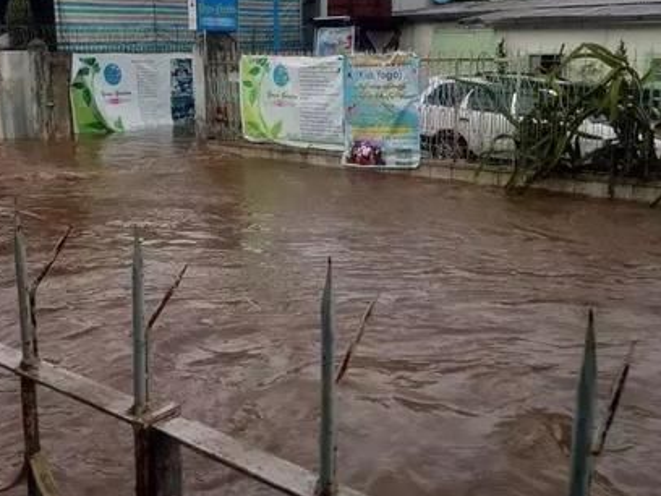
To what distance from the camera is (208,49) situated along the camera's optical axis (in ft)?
54.3

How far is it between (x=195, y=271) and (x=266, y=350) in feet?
7.17

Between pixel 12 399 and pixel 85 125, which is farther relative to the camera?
pixel 85 125

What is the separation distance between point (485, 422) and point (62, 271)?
449cm

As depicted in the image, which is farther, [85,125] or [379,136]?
[85,125]

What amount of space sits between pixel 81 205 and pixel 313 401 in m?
7.03

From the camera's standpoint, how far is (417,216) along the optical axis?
384 inches

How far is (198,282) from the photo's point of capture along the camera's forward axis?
7.10 meters

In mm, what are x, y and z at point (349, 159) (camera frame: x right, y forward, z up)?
(301, 13087, 1456)

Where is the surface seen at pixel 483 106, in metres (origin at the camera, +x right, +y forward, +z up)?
(2.21, 11.64, 2.06)

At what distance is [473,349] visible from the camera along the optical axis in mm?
5564

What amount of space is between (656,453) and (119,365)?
10.5ft

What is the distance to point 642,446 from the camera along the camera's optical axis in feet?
13.9

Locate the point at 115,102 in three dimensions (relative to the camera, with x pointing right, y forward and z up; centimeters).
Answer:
(-529, 1916, 358)

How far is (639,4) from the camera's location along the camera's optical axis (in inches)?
691

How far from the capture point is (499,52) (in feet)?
51.1

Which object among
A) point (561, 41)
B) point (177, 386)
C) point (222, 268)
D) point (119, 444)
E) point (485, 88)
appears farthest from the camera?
point (561, 41)

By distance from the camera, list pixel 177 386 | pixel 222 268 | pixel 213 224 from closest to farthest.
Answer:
pixel 177 386 < pixel 222 268 < pixel 213 224

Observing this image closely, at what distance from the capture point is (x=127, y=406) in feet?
5.23

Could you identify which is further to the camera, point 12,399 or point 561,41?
point 561,41

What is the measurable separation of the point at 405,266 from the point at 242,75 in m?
8.22

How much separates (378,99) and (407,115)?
1.72 feet

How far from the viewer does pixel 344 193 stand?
11230mm
